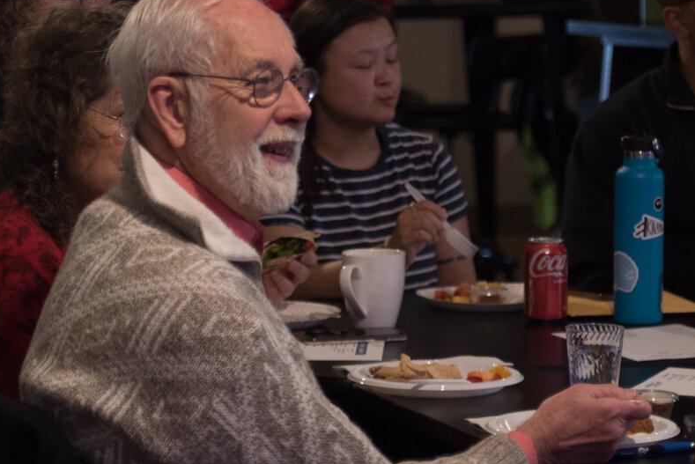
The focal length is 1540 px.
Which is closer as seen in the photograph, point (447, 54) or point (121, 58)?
point (121, 58)

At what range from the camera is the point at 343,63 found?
2.81 metres

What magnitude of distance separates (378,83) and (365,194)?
8.0 inches

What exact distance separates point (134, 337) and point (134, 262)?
0.07 meters

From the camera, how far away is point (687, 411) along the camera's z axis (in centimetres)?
168

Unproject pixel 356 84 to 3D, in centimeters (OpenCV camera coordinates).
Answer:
(2, -27, 279)

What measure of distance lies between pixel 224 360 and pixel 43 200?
59 centimetres

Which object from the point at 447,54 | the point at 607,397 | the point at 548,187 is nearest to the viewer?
the point at 607,397

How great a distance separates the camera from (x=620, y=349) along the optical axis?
172 cm

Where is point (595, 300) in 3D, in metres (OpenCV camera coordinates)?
(0.37, 0.10, 2.32)

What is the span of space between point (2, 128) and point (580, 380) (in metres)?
0.74

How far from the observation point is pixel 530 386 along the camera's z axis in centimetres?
180

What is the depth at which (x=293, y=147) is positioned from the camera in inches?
57.5

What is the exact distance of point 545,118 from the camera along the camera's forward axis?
624 cm

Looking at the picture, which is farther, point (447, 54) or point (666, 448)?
point (447, 54)

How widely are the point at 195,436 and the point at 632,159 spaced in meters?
1.09

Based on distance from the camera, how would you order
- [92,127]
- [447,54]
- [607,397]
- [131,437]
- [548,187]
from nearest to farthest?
[131,437] < [607,397] < [92,127] < [548,187] < [447,54]

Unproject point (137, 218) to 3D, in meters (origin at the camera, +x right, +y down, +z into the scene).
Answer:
(-0.18, -0.01, 1.34)

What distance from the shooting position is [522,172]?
7.77 m

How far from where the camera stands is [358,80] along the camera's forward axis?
2791 millimetres

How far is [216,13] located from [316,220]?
1.37 metres

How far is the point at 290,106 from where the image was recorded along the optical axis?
1444 millimetres

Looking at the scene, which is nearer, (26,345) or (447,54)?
(26,345)
